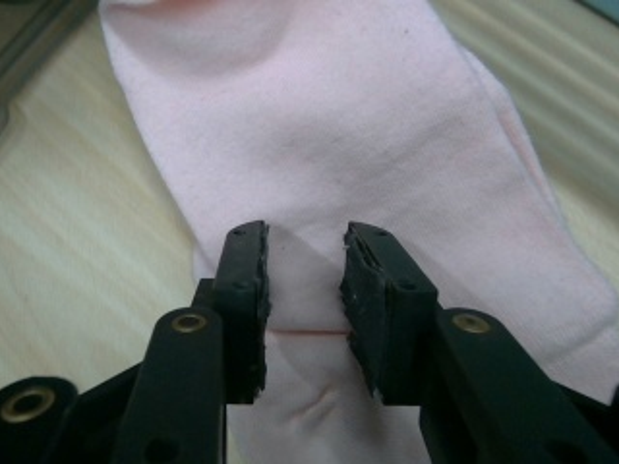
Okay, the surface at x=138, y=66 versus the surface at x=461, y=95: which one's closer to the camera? surface at x=461, y=95
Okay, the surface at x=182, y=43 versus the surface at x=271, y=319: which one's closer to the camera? surface at x=271, y=319
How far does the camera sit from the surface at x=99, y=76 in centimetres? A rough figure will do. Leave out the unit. 13
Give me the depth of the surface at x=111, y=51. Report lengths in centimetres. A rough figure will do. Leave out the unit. 12
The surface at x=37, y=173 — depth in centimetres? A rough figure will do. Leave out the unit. 13
